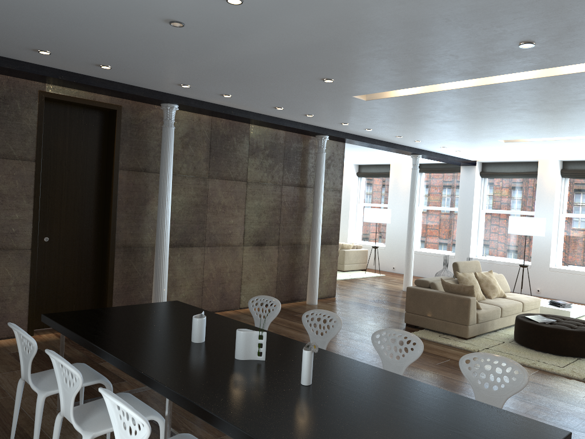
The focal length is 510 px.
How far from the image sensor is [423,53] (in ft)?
13.7

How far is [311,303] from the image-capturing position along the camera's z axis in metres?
8.68

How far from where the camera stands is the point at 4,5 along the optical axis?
3647 mm

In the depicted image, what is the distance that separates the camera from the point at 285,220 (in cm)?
852

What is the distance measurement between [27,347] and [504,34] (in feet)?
12.7

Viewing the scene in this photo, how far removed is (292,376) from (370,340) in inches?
153

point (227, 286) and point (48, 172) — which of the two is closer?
point (48, 172)

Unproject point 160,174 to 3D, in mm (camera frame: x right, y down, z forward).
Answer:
(-1716, -592, 6603)

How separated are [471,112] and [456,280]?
270cm

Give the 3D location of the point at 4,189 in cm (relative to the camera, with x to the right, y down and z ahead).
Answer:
(-316, -33, 555)

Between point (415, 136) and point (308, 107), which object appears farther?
point (415, 136)

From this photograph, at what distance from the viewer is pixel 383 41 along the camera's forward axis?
3.93 meters

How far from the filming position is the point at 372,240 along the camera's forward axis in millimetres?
14797

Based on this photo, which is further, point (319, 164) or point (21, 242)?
point (319, 164)

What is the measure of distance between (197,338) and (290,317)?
14.2 ft

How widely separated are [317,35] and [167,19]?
1.13 meters

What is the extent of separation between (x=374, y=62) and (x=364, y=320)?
4.34m

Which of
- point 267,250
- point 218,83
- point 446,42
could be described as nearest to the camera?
point 446,42

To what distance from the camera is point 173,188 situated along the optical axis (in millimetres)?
7003

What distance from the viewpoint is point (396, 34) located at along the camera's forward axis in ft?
12.3

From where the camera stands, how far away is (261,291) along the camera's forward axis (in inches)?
325

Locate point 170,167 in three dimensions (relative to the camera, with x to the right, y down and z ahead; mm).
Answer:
(-1592, -675, 6614)

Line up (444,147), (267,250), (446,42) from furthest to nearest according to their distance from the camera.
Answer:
(444,147)
(267,250)
(446,42)
